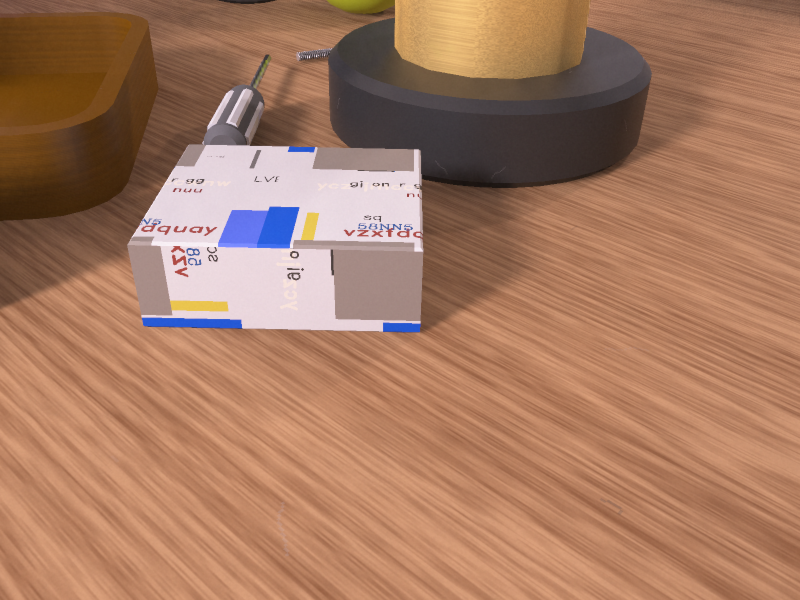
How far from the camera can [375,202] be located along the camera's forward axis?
228 millimetres

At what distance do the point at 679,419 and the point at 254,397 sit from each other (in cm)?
10.7

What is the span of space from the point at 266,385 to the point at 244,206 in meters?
0.055

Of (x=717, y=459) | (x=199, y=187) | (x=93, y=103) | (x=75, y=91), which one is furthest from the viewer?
(x=75, y=91)

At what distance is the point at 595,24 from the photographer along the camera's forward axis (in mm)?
513

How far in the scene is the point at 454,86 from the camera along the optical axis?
0.296m

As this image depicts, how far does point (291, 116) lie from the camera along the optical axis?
1.191 feet

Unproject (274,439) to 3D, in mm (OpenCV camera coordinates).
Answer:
(-30, 33, 185)

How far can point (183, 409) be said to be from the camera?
193mm

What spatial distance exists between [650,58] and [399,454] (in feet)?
1.160

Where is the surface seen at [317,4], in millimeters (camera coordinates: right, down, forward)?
(-58, -207, 545)

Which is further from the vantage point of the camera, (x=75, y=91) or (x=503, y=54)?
(x=75, y=91)

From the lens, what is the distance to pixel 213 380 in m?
0.203

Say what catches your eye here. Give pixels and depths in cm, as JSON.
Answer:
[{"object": "screwdriver", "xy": [238, 113], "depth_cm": 31.6}]

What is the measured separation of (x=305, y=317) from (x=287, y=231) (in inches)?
0.98

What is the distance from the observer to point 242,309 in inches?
8.56

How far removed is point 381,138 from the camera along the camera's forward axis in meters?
0.305

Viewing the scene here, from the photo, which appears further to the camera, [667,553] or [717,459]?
[717,459]
